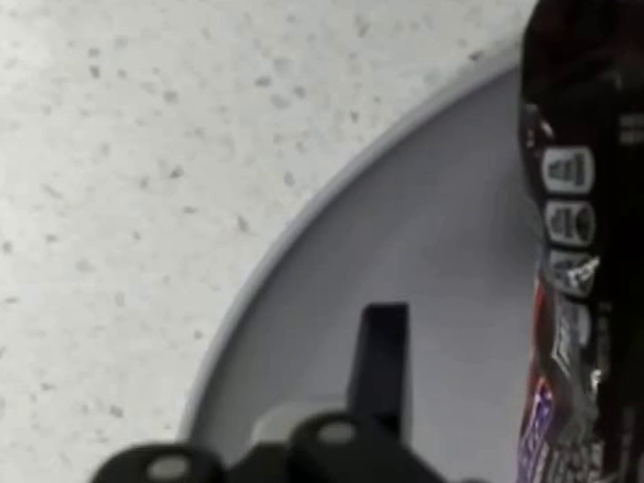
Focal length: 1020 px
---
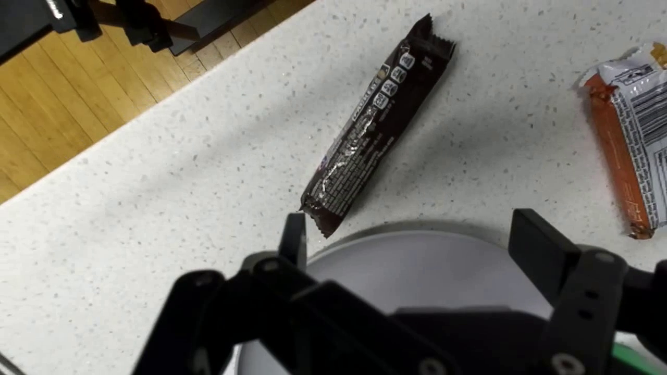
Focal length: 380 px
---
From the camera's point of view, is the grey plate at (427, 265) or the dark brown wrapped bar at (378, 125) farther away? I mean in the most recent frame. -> grey plate
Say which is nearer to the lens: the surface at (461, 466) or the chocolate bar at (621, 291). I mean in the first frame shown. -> chocolate bar at (621, 291)
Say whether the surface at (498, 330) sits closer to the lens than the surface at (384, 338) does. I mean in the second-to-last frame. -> No.
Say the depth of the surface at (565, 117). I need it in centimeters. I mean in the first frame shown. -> 15.0
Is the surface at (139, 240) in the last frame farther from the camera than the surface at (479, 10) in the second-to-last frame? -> Yes.
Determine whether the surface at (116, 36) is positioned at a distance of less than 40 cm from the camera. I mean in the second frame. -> No.
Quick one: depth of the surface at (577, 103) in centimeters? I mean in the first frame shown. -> 15.0
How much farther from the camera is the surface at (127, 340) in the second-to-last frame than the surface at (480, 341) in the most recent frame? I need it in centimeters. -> 13.3
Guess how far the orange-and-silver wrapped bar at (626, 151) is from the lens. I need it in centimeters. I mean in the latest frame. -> 22.9
